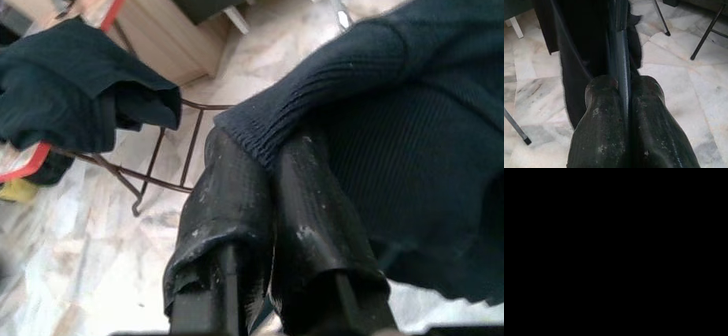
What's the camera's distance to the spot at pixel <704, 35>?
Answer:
about 112.6 cm
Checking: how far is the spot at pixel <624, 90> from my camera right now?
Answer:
about 8.0 cm
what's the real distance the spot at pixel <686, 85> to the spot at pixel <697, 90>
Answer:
about 5.9 cm
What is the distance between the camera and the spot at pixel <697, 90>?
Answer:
about 105.5 cm
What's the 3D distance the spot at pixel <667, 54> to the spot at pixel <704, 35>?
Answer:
about 22.8 cm
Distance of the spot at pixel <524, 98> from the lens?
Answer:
about 108.9 cm
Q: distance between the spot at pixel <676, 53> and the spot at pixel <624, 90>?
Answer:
about 124.1 cm
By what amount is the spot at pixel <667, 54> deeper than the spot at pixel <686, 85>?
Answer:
about 16.9 cm
